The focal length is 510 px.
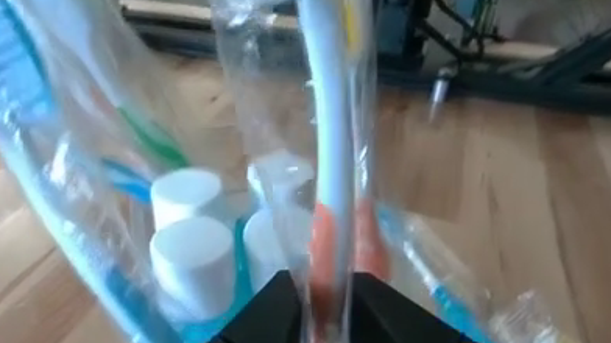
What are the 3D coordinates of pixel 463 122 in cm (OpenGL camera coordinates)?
(13.0, 4.0, -43.1)

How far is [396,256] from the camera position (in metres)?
0.272

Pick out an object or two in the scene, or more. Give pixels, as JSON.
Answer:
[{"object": "wrapped orange-handled toothbrush", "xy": [323, 164]}]

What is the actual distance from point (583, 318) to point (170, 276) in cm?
21.2

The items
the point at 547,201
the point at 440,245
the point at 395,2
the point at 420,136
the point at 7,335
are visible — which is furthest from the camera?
the point at 395,2

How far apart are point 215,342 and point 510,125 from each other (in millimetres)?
406

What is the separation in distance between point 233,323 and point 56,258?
227 millimetres

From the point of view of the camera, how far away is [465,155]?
38.3 cm

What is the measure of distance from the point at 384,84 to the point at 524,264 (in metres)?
0.250

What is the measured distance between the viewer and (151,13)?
597 millimetres

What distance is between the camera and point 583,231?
0.306 m

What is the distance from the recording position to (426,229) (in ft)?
0.983

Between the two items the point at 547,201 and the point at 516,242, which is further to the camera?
the point at 547,201

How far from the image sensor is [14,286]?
24.4 centimetres

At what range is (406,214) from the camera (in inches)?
12.32

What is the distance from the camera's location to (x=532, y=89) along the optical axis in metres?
0.459

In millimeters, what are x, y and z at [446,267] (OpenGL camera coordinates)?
(75, -52, -271)

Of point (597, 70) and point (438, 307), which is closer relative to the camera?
point (438, 307)
